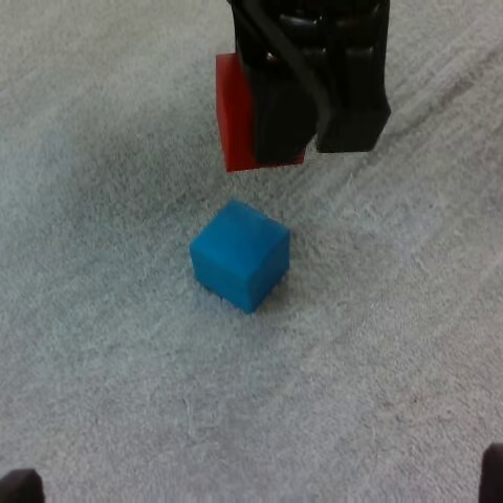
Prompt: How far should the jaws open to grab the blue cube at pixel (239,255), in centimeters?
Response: approx. 5.5 centimeters

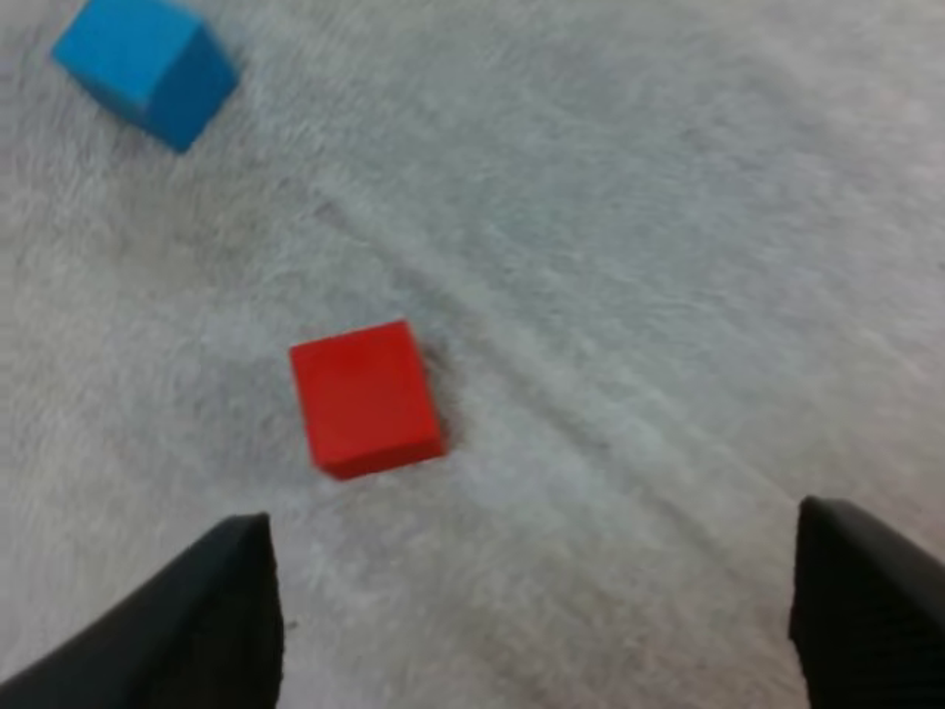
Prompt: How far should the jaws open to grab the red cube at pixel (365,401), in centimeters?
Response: approx. 4.4 centimeters

